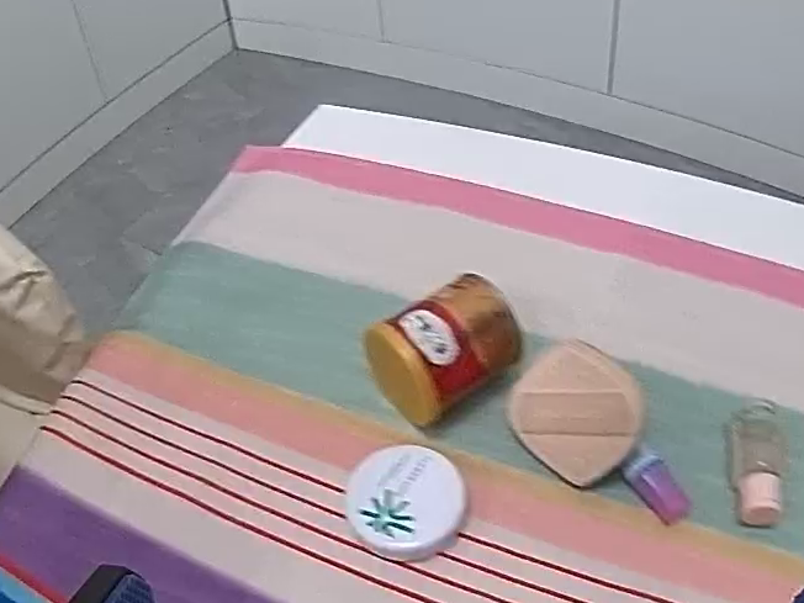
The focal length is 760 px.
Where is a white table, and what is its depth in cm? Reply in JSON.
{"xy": [342, 132], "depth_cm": 56.6}
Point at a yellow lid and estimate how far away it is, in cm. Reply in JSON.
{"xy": [407, 376], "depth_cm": 36.3}
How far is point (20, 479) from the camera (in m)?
0.38
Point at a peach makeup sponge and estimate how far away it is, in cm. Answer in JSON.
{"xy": [576, 416], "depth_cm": 35.3}
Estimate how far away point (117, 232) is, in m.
1.22
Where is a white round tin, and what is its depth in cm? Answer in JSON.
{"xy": [406, 502], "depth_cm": 34.8}
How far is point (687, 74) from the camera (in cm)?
115.1
